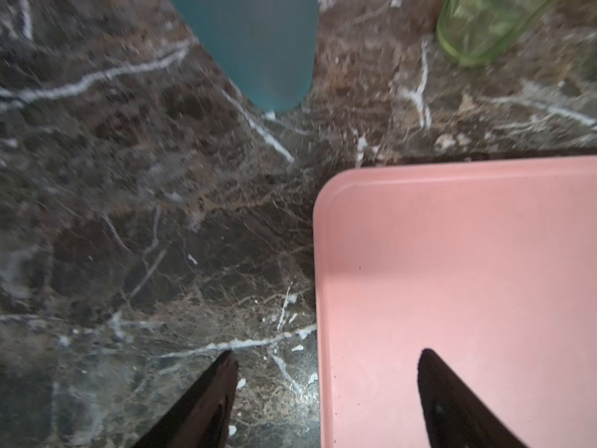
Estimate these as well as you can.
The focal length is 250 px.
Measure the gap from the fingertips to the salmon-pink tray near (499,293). 163 millimetres
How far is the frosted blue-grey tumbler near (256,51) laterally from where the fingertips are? left by 34 millimetres
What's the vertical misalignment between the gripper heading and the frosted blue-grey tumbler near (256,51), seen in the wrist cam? up by 101 millimetres
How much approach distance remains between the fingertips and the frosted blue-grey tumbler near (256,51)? 96 millimetres
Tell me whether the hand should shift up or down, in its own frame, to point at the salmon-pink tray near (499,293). down
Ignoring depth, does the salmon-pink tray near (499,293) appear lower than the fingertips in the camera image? no
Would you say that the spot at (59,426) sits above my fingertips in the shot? no
